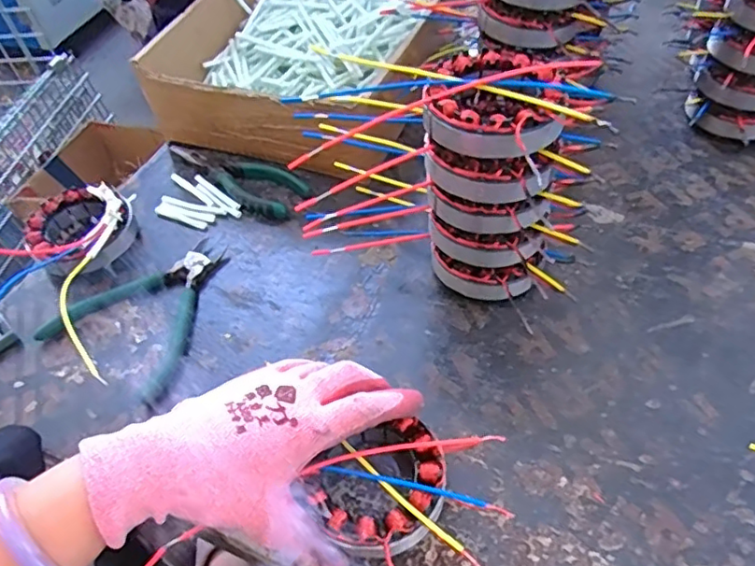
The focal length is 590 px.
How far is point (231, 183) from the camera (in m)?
0.57
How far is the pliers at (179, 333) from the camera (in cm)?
47.1
